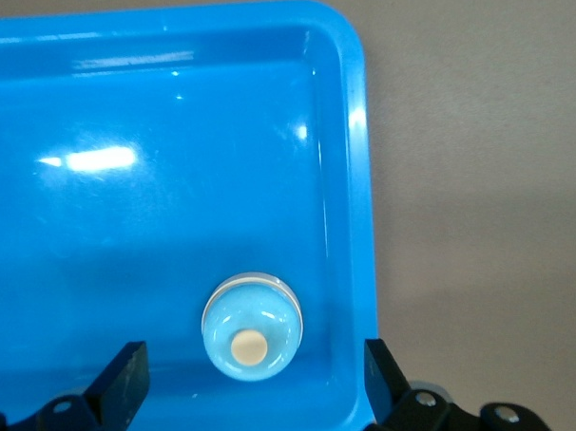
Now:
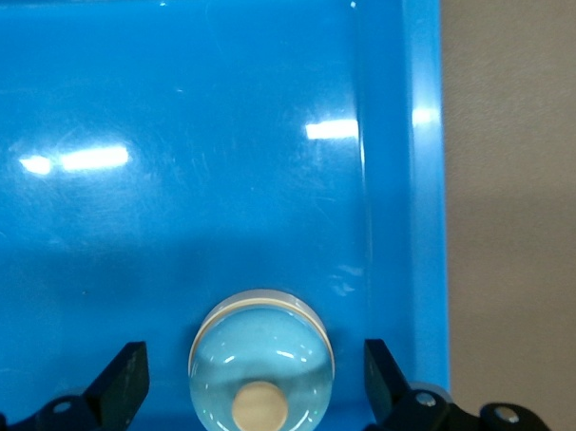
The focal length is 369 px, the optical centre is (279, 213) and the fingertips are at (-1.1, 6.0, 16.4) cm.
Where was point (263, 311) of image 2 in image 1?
[253, 286]
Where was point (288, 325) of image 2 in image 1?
[270, 295]
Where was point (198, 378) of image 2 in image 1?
[208, 331]
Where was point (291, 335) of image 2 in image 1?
[272, 302]
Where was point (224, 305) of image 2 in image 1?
[226, 282]
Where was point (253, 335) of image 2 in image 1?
[245, 302]
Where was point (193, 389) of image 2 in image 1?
[205, 338]
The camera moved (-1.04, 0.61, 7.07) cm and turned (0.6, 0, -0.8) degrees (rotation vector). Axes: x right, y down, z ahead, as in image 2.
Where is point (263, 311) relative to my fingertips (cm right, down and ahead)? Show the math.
In image 1: (253, 286)
Lens distortion: small
With the camera's turn undone = (253, 286) rotated by (-0.6, 0, 0.8) degrees = (252, 290)
Disparity in y = 290 - 311 = -21 px
Pixels from centre = 290 - 213 = 77 px
Depth = (focal length * move down - pixels from centre * move ahead) / disparity = (369 * 0.61 - 77 * 7.07) / (-21) = (225.09 - 544.39) / (-21) = -319.3 / (-21) = 15.2 cm
Right of the camera = (x - centre x) * depth / focal length = (263 - 279) * 15.2 / 369 = -0.7 cm
Down from the camera = (y - centre y) * depth / focal length = (311 - 213) * 15.2 / 369 = 4.0 cm
Offset = (right, down, depth) - fingertips = (-0.7, 4.0, 15.2) - (-1.1, 6.0, 16.4) = (0.4, -2.0, -1.2) cm
Between the fingers? no
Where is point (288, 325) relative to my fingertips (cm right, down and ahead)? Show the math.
In image 1: (270, 295)
Lens distortion: small
With the camera's turn undone = (270, 295) rotated by (-0.6, 0, 0.8) degrees = (269, 299)
Disparity in y = 299 - 325 = -26 px
Pixels from centre = 299 - 213 = 86 px
Depth = (focal length * move down - pixels from centre * move ahead) / disparity = (369 * 0.61 - 86 * 7.07) / (-26) = (225.09 - 608.02) / (-26) = -382.93 / (-26) = 14.7 cm
Right of the camera = (x - centre x) * depth / focal length = (288 - 279) * 14.7 / 369 = 0.4 cm
Down from the camera = (y - centre y) * depth / focal length = (325 - 213) * 14.7 / 369 = 4.5 cm
Offset = (right, down, depth) - fingertips = (0.4, 4.5, 14.7) - (-1.1, 6.0, 16.4) = (1.5, -1.5, -1.7) cm
Between the fingers? maybe
